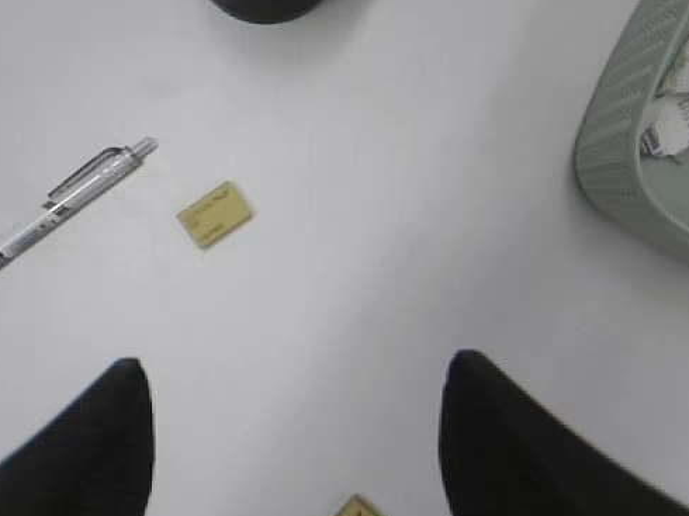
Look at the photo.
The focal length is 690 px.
**Question:** Would the centre of the photo get closer to the pen @ (x=103, y=170) if the pen @ (x=103, y=170) were nudged slightly rightward?
**Answer:** Yes

**Question:** If the arm picks up objects in order from the right of the image to the left, which does it grab first, the pen @ (x=103, y=170) or the eraser @ (x=222, y=211)?
**Answer:** The eraser

**Question:** In an upside-down mirrored copy of this picture, flipped only top to bottom, which half holds the eraser @ (x=222, y=211): left or right?
**Answer:** Left

